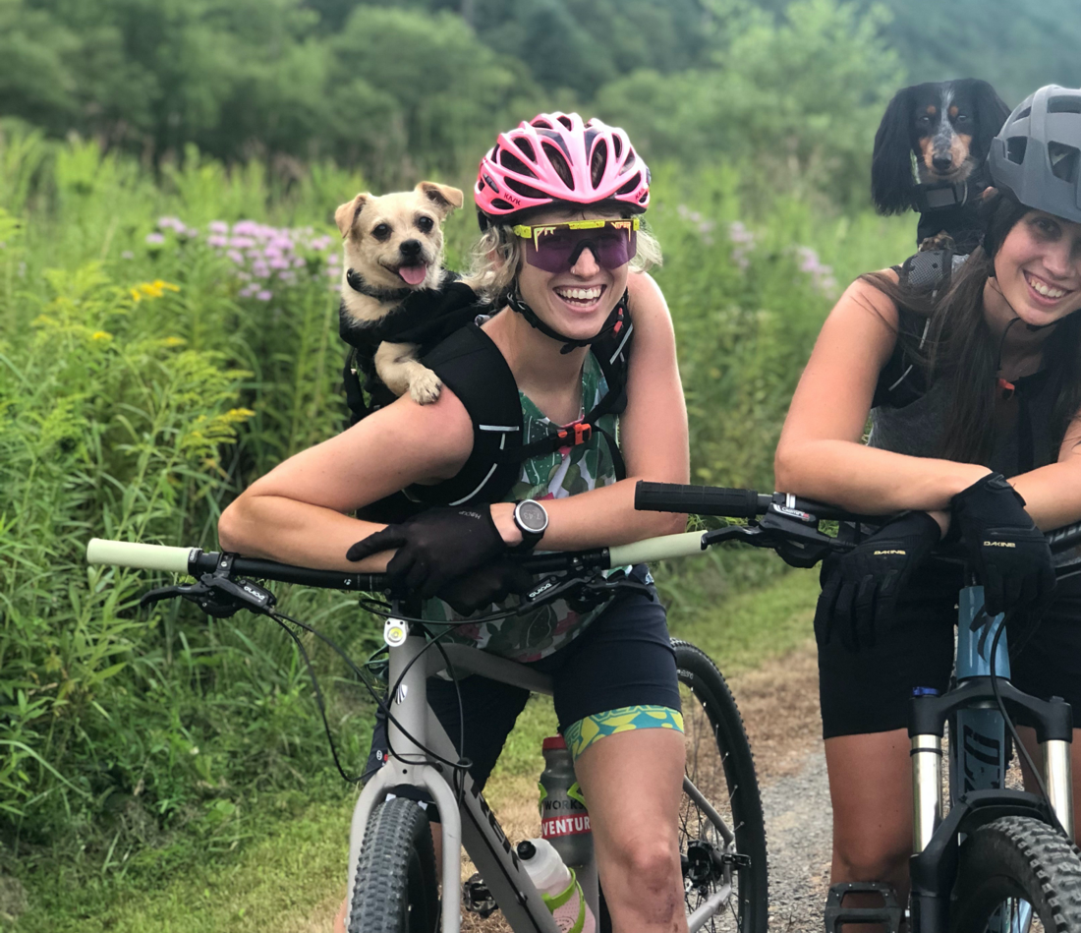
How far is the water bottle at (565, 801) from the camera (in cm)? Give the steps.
Endpoints: (552, 736), (572, 867)
True size ≈ 30.1 cm
Size in the image = sqrt((572 - 552)^2 + (867 - 736)^2) = 133 px
Focal length ≈ 1300 px
Depth = focal length * true size / size in the image = 1300 * 30.1 / 133 = 294.2 cm
